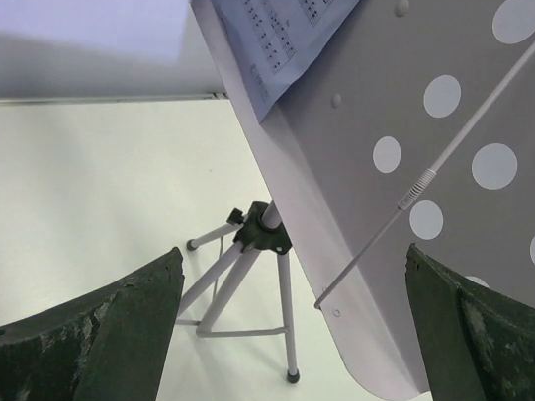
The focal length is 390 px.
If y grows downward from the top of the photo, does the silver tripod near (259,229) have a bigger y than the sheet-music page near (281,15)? yes
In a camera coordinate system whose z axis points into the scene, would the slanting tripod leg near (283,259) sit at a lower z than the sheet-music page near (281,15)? no
